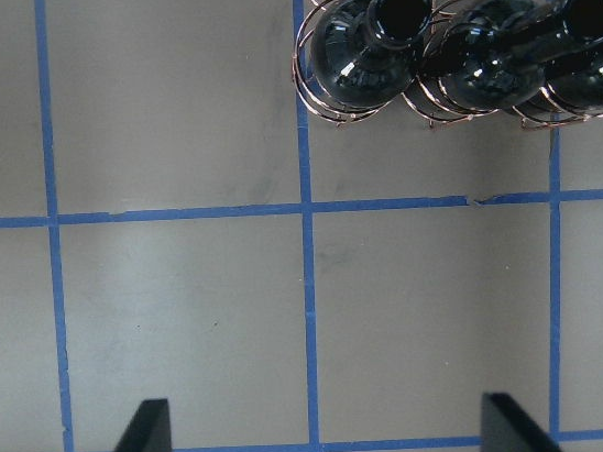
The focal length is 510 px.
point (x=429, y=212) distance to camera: 491 millimeters
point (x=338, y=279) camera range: 495 millimeters
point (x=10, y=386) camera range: 499 millimeters
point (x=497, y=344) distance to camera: 504 millimeters
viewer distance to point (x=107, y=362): 498 millimeters
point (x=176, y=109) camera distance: 476 millimeters
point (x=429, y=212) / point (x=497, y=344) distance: 147 millimeters
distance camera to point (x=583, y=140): 487 millimeters
